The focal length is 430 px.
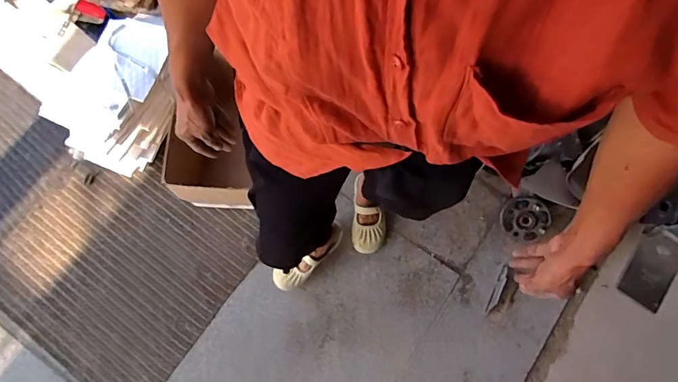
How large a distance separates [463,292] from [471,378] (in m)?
0.232

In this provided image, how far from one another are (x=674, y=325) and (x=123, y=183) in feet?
6.080

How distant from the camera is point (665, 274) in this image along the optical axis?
1.285m

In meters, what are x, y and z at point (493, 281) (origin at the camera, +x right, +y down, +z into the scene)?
(0.450, 0.263, 1.251)

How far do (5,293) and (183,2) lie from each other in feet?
4.065

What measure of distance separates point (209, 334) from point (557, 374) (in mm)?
1157

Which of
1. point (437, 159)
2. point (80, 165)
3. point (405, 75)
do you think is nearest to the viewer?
point (405, 75)

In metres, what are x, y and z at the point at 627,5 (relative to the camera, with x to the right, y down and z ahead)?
(0.120, -0.078, 0.180)

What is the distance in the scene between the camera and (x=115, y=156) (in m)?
1.190

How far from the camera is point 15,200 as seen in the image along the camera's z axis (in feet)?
4.460

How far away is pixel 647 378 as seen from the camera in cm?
141.5

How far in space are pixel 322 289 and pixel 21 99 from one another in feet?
4.336

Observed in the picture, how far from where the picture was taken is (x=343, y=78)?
0.998 feet

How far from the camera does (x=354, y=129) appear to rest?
1.240ft

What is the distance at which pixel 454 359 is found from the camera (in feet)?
3.941

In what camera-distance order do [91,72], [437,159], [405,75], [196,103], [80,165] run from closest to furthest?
[405,75] < [437,159] < [196,103] < [91,72] < [80,165]

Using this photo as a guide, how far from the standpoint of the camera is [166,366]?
1.200 meters

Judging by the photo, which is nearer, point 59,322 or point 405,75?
point 405,75

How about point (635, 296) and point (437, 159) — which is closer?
point (437, 159)

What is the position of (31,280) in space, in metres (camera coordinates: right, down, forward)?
(-0.904, 0.262, 1.265)

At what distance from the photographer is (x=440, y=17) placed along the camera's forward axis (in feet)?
0.714

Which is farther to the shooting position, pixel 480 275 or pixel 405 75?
pixel 480 275

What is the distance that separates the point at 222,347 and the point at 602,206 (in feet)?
3.500
